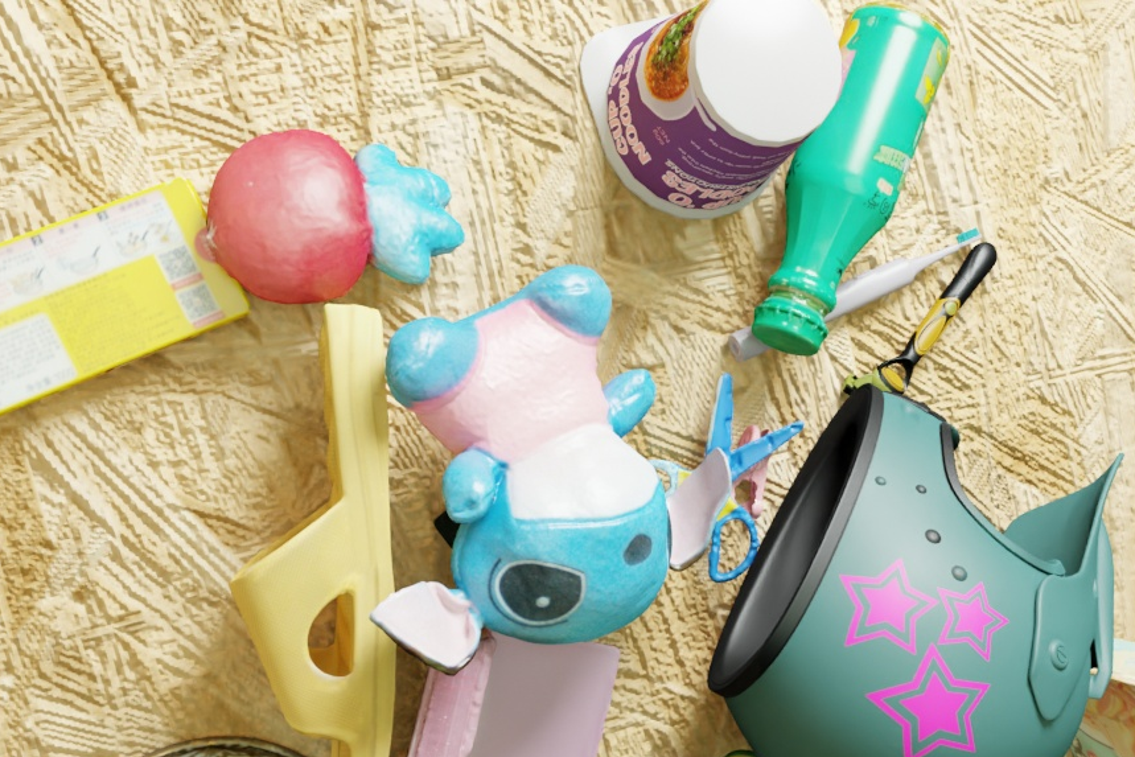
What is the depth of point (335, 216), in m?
0.606
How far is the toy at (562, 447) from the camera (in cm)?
62.1
